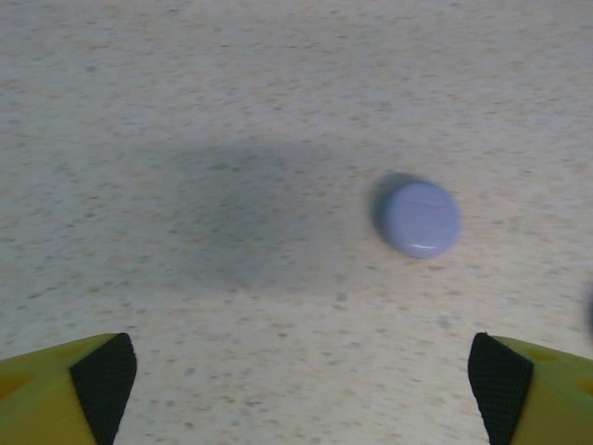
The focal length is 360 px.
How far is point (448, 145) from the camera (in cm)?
25.4
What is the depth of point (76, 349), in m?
0.080
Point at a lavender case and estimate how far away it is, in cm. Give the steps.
Position in the image: (420, 219)
Edge pixels: (381, 219), (460, 219)
Span in pixels = 460 - 381 = 79 px
True span ≈ 4.8 cm
Distance from the camera = focal length × true span / span in pixels = 360 × 4.8 / 79 = 21.9 cm
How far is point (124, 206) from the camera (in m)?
0.225
